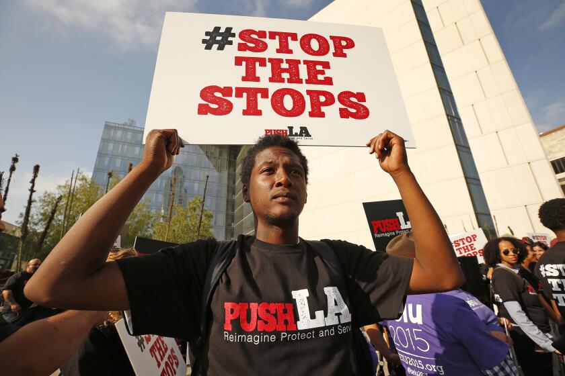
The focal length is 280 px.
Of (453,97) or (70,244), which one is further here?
(453,97)

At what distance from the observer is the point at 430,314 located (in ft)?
7.68

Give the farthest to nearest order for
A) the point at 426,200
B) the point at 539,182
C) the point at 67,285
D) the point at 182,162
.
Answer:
1. the point at 182,162
2. the point at 539,182
3. the point at 426,200
4. the point at 67,285

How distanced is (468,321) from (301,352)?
173 cm

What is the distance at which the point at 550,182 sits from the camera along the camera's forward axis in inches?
562

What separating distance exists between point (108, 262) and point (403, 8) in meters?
25.2

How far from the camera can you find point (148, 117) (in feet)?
7.19

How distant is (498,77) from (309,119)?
20.0m

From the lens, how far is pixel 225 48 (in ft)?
8.59

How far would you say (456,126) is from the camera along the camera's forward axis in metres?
17.5

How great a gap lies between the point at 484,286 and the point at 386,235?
2.54m

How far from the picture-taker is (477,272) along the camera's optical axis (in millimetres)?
5277

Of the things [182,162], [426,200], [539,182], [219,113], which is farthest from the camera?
[182,162]

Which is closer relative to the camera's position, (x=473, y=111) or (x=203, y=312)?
(x=203, y=312)

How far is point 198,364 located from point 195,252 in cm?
48

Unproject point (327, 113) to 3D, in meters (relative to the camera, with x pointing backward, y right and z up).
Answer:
(-2.49, 0.40, 0.67)

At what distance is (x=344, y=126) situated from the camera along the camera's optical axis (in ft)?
8.06

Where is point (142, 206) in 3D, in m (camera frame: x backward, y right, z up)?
(-30.98, -15.44, -2.05)

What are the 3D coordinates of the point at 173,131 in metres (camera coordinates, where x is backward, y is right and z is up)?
(-1.44, -0.56, 0.29)

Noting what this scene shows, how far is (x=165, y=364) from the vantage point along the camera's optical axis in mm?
2178

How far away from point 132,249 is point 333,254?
6.85 feet

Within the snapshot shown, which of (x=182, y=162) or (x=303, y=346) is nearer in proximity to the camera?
(x=303, y=346)

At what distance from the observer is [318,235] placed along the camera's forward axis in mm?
21234
